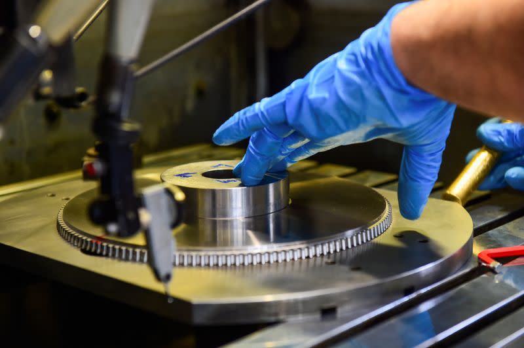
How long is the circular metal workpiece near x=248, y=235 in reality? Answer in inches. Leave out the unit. 12.3
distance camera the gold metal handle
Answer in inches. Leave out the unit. 47.4
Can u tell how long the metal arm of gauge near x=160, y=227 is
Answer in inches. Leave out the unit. 3.0
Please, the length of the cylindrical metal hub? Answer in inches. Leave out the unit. 4.9
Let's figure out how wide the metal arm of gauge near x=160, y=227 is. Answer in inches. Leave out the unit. 1.0
